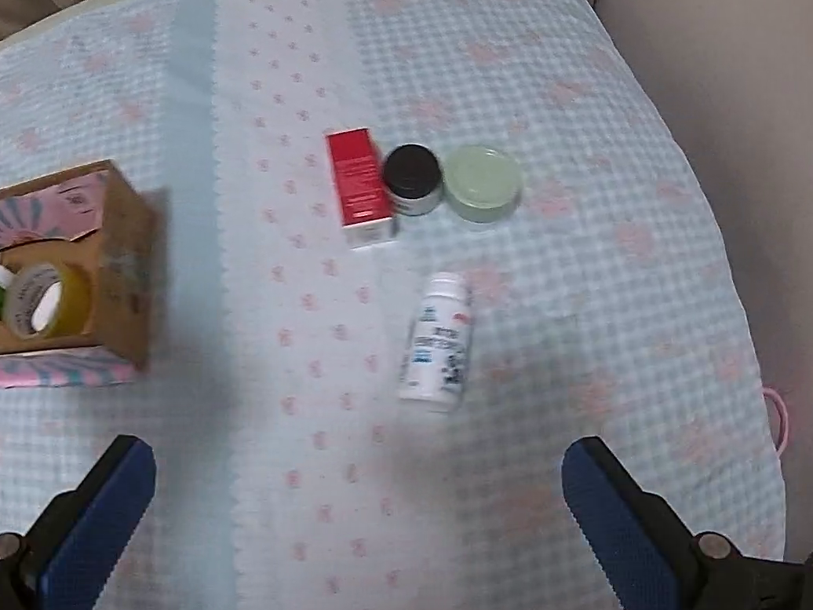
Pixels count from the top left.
If a sideways scanning beam hits the white bottle seen at (435, 364) after the tape roll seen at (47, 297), is it travelling toward the left or right?
Right
Tap the tape roll on its right side, camera view. Does the tape roll end up farther or closer, relative to the white bottle seen at (435, 364)?
Farther
